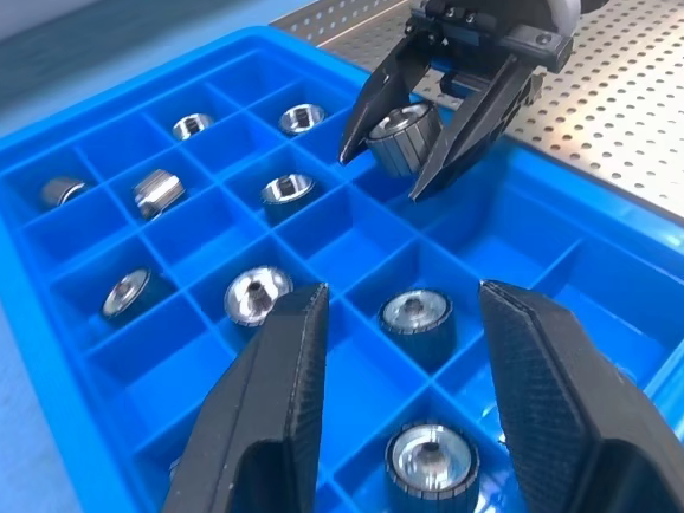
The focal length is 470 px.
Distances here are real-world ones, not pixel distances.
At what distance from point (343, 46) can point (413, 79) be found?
0.260 metres

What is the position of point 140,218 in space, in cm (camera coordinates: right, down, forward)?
(-12.7, -2.4, 29.5)

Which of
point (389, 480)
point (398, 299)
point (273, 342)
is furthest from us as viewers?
point (398, 299)

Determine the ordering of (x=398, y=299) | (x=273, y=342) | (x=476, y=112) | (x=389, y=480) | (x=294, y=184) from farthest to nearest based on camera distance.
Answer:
(x=294, y=184), (x=398, y=299), (x=476, y=112), (x=389, y=480), (x=273, y=342)

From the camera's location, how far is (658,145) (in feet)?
1.035

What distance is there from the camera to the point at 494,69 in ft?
0.698

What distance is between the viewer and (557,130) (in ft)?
1.113

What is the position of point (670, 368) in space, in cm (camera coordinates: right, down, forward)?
(12.2, 4.2, 16.7)

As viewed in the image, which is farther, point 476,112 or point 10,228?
point 10,228

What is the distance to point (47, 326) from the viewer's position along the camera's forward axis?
7.81 inches

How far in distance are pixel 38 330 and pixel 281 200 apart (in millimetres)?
134

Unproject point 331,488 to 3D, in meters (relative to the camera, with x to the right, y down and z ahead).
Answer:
(-0.004, 0.084, 0.166)

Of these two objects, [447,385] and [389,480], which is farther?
[447,385]

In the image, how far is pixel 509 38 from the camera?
0.197 metres

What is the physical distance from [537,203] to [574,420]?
0.180 metres

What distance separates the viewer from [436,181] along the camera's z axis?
7.88 inches

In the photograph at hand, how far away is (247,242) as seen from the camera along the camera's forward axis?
0.917 feet

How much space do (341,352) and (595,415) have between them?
174 millimetres

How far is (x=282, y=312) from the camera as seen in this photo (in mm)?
82

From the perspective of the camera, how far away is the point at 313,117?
0.323 meters

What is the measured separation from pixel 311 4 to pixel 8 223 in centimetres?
32.9

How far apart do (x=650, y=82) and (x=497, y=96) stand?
26.1 cm

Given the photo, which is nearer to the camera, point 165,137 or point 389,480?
point 389,480
